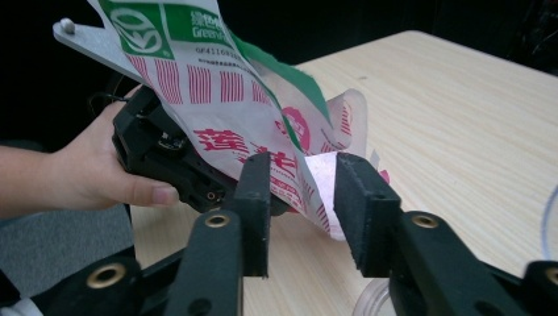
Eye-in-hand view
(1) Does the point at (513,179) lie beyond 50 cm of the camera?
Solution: no
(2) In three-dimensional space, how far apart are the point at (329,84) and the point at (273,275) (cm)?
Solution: 32.1 cm
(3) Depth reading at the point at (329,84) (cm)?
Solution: 45.9 cm
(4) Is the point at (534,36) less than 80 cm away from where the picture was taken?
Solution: no
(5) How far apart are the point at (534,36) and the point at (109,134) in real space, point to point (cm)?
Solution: 201.4 cm
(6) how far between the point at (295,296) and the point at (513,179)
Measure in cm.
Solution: 24.8 cm
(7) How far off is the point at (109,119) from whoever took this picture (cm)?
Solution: 21.0 cm
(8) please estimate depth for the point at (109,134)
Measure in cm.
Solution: 20.7 cm
